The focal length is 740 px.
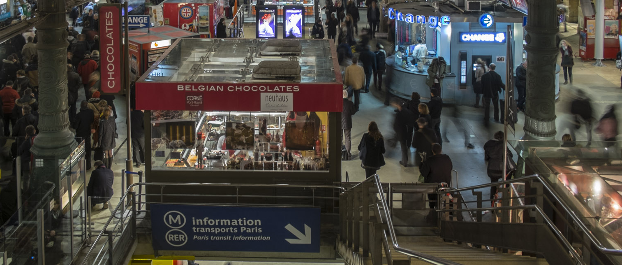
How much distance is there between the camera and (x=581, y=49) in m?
26.1

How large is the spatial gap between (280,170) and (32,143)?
167 inches

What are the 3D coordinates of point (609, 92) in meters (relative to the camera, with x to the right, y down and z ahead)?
(8.14, -1.10, 20.61)

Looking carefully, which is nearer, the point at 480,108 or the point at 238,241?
the point at 238,241

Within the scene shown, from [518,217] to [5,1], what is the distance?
86.6ft

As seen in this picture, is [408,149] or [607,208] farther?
[408,149]

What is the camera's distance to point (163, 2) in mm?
24739

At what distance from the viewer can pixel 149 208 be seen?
10.6 metres

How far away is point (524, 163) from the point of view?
9663 mm

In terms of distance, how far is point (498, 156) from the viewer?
1193cm

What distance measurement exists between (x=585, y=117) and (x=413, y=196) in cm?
492

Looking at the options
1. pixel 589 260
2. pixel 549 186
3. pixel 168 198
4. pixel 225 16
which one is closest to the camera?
pixel 589 260

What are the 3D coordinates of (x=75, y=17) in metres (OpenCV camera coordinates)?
(-9.80, -4.75, 30.39)

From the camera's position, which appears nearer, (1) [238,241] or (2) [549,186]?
(2) [549,186]

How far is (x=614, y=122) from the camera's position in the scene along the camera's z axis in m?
12.9

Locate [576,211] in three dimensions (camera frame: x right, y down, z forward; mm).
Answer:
(2333, 696, 6649)

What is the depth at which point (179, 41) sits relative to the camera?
1343 cm

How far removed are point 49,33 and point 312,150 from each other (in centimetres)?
394

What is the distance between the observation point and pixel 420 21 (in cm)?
2034

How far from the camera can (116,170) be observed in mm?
14212

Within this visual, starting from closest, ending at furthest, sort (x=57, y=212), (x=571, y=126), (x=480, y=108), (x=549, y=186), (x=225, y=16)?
1. (x=549, y=186)
2. (x=57, y=212)
3. (x=571, y=126)
4. (x=480, y=108)
5. (x=225, y=16)

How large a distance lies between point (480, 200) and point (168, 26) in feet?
46.8

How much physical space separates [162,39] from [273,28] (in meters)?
6.97
